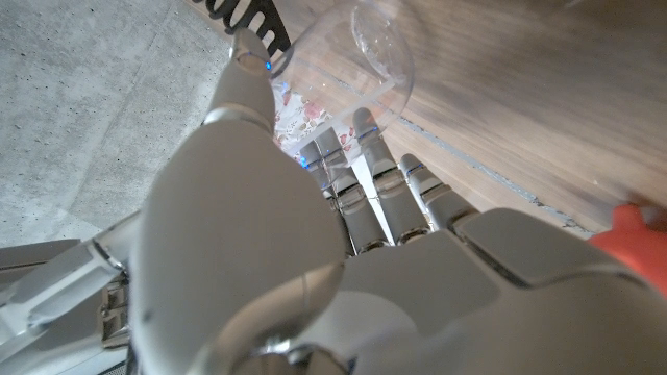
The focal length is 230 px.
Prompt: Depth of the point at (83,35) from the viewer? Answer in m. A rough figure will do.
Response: Approximately 0.55 m

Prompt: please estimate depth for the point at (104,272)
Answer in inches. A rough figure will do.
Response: Approximately 4 in

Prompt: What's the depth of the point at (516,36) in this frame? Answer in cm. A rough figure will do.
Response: Approximately 8 cm

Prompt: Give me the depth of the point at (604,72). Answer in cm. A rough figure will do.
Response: Approximately 7 cm

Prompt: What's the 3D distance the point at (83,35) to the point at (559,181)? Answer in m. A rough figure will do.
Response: Approximately 0.89 m

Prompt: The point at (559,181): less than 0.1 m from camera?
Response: Nope

